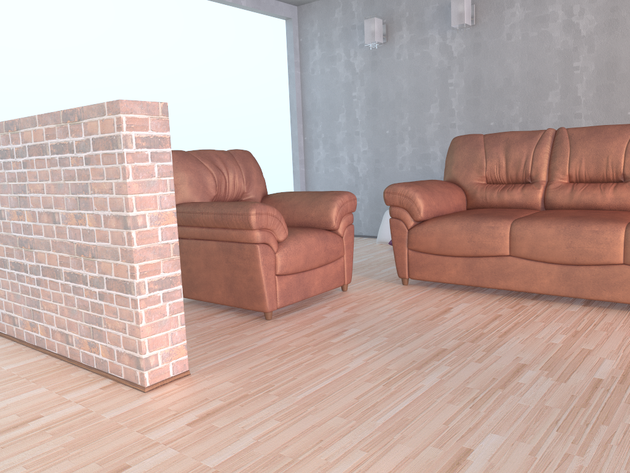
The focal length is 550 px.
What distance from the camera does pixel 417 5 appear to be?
5.02m

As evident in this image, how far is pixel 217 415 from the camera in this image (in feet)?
5.93

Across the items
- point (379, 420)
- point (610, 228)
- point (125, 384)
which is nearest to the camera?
point (379, 420)

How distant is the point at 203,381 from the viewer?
6.87 ft

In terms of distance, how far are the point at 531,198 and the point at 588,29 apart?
1.67 metres

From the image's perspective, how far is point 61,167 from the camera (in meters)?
2.18

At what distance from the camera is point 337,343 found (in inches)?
96.6

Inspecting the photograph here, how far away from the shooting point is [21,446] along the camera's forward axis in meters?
1.66

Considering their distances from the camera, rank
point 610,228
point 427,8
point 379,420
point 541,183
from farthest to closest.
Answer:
point 427,8 → point 541,183 → point 610,228 → point 379,420

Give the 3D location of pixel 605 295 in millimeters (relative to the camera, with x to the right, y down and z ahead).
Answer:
(1468, 300, 2756)

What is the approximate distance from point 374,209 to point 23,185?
3.72 m

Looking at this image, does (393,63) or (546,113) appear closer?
(546,113)

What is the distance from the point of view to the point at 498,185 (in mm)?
3719

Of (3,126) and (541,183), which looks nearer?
(3,126)

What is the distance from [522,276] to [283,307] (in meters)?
1.32

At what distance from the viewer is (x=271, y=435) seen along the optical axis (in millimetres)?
1660

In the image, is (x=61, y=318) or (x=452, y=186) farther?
(x=452, y=186)

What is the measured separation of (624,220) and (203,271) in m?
2.24

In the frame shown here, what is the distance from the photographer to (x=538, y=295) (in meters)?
3.13

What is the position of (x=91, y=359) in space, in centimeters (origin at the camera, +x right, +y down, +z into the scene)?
(-92, 51, 224)

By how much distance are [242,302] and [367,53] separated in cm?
343

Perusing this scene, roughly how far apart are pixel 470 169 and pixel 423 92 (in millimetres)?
1545

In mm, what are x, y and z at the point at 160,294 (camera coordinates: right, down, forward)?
(-580, 215, 2044)
